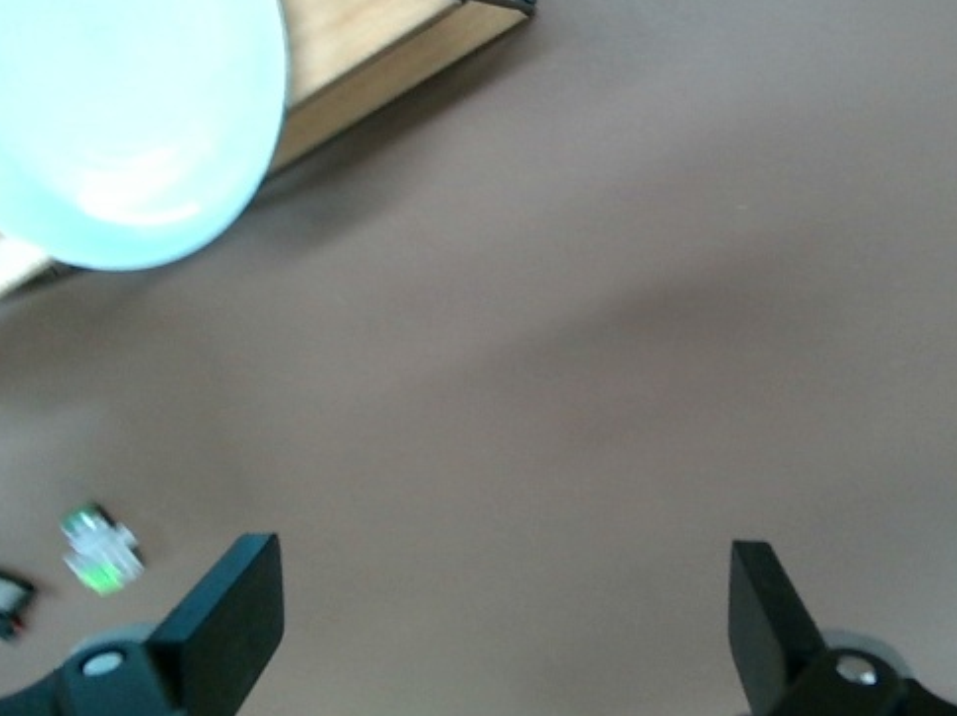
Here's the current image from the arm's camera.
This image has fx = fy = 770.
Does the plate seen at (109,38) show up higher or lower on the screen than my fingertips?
Higher

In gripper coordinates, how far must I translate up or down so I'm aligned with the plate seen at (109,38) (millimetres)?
Up 141mm

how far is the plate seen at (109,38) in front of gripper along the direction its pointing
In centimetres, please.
16.9cm

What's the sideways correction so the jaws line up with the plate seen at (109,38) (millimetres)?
Left 176mm

